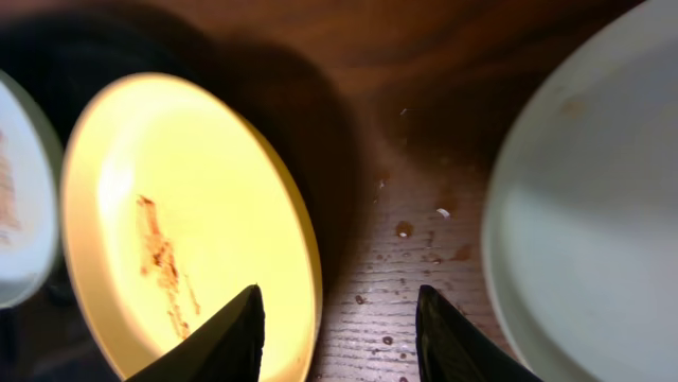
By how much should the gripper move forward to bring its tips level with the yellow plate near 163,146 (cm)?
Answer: 11.8
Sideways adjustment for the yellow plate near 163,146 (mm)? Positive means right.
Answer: -101
